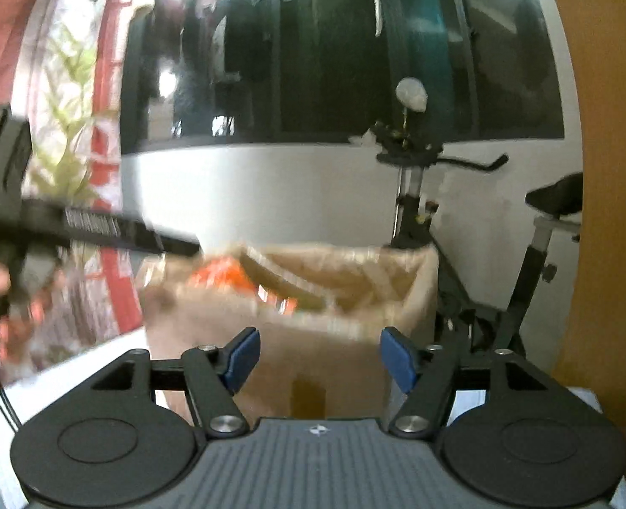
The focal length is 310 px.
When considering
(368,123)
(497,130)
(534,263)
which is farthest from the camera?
(368,123)

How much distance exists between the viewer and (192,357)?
0.289ft

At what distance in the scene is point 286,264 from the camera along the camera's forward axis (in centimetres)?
43.5

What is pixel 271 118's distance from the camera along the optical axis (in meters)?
1.418

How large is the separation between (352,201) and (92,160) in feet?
3.780

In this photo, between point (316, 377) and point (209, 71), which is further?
point (209, 71)

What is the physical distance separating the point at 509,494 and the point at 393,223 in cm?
164.3

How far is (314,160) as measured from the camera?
142.2cm

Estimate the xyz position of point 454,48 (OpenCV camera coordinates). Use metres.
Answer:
(0.720, -1.056, 1.246)

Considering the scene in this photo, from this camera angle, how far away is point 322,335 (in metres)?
0.190

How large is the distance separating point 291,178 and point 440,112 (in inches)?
33.67

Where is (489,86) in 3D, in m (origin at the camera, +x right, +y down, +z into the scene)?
(0.774, -0.743, 1.085)

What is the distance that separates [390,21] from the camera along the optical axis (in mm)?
1526

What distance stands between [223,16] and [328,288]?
1.585 meters

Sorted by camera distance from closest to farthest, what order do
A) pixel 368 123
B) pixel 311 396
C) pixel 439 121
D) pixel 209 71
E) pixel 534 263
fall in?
pixel 311 396, pixel 534 263, pixel 209 71, pixel 439 121, pixel 368 123

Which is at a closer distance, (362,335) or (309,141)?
(362,335)

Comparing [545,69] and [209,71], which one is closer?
[545,69]

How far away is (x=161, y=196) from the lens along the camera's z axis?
1177mm

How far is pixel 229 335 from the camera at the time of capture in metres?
0.231

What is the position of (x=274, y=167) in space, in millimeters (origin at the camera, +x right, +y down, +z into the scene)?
(-170, -383, 1356)

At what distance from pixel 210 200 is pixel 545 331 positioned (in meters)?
1.414

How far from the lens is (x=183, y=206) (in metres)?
1.219

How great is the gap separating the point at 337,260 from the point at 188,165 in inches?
41.39
